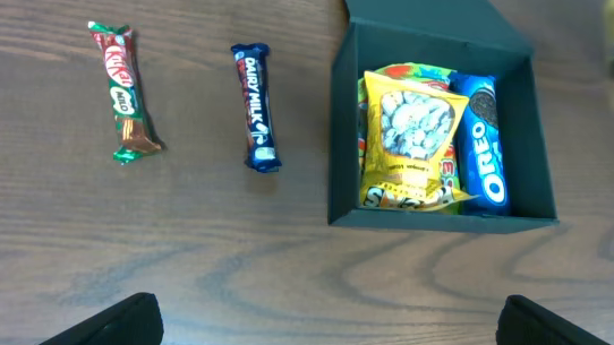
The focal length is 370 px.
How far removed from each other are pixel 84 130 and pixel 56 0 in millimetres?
145

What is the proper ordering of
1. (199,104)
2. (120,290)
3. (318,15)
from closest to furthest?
1. (120,290)
2. (199,104)
3. (318,15)

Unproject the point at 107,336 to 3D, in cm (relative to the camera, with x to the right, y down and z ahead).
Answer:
(-4.0, 3.3, 7.5)

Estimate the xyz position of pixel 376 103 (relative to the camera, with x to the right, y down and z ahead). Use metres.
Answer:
(0.066, -0.065, 0.345)

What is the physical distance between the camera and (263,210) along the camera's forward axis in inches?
14.02

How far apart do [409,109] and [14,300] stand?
0.372m

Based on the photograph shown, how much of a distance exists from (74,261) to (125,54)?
0.191m

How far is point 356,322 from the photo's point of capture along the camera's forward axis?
1.115 feet

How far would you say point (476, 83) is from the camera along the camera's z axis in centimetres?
39.8

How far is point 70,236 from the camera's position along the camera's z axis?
322mm

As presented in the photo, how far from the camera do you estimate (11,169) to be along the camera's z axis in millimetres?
331

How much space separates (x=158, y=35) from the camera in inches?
15.42

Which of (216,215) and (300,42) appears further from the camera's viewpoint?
(300,42)

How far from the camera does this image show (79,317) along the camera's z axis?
30.5 centimetres

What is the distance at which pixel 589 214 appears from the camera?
1.386 ft

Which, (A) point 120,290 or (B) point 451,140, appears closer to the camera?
(A) point 120,290

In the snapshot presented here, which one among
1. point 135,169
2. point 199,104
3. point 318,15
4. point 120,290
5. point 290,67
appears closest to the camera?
point 120,290

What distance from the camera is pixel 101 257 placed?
0.321 meters

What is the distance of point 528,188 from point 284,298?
264mm

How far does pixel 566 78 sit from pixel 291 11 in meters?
0.378

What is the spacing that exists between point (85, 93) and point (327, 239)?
10.64 inches

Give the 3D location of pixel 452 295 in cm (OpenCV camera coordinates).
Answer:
(14.9, 12.6, 36.4)

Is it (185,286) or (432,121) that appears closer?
(185,286)
